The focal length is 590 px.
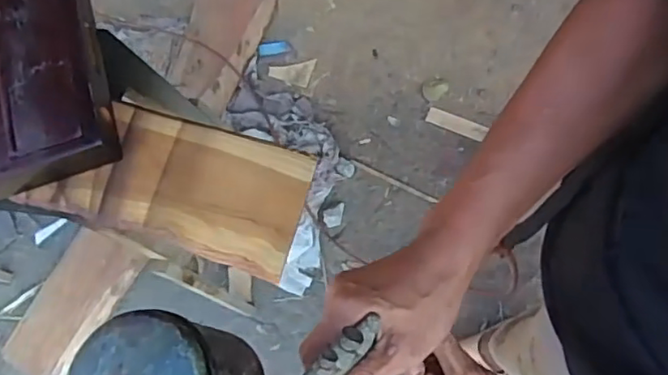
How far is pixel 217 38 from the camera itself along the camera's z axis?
156.1cm

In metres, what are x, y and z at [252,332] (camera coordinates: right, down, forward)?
(-0.191, 0.340, 1.395)

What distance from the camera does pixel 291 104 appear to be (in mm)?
1542

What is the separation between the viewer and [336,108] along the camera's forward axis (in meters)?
1.535

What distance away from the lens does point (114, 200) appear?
717 millimetres

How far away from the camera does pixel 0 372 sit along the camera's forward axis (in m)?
1.425

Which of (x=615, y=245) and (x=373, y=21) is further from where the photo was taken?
(x=373, y=21)

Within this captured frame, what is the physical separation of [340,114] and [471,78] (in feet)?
1.145

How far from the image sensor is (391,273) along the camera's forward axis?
1.340 ft

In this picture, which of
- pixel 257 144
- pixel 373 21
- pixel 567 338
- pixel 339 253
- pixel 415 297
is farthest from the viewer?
pixel 373 21

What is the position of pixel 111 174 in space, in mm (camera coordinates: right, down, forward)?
(-272, -16, 725)

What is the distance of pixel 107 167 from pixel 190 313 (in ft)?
2.643

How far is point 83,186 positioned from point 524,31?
3.817 ft

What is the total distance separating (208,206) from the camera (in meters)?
0.697

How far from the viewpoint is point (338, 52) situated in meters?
1.571

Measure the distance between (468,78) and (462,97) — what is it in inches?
2.15

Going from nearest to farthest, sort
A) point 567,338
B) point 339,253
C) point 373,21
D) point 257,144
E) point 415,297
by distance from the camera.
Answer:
point 415,297 → point 567,338 → point 257,144 → point 339,253 → point 373,21

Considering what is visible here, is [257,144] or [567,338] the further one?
[257,144]

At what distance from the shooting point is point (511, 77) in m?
1.472

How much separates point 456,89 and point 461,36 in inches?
5.77

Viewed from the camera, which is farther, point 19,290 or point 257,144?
point 19,290

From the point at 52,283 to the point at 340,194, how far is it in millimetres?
740

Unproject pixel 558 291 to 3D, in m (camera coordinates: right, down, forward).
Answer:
(0.210, 0.098, 0.551)
